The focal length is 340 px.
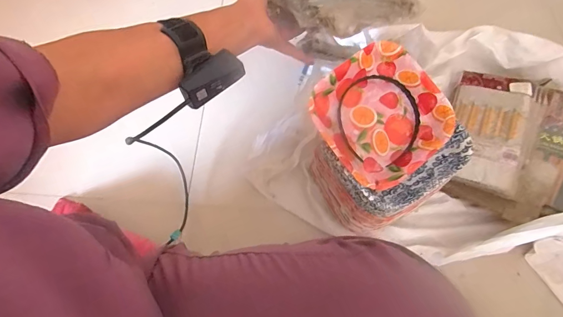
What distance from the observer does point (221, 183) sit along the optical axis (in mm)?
665

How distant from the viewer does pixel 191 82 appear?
353mm

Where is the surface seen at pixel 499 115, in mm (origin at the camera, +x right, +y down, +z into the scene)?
(411, -80, 640)

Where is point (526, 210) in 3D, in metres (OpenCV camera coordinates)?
(0.418, 0.089, 0.581)

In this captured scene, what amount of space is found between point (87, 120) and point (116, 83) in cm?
4.2

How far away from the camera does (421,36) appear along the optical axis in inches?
28.25

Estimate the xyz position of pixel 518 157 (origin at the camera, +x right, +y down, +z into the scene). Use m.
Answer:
(0.411, -0.001, 0.590)

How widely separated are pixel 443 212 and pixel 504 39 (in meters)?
0.385

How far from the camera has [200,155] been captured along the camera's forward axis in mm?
682

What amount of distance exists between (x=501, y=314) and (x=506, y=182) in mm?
225

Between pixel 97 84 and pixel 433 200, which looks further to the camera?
pixel 433 200

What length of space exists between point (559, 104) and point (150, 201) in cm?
80.7

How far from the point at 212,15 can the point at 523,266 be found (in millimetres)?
660

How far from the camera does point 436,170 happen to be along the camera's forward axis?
18.64 inches

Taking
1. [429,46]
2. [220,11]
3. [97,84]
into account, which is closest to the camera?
[97,84]

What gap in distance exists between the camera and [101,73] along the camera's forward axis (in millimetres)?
296

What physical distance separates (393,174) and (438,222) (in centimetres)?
21.5

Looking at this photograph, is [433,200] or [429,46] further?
[429,46]

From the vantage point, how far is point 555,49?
67.2cm

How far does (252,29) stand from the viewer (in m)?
0.434

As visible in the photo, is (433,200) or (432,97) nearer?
(432,97)

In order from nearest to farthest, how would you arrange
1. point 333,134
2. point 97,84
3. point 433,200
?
1. point 97,84
2. point 333,134
3. point 433,200

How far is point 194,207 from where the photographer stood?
654 mm
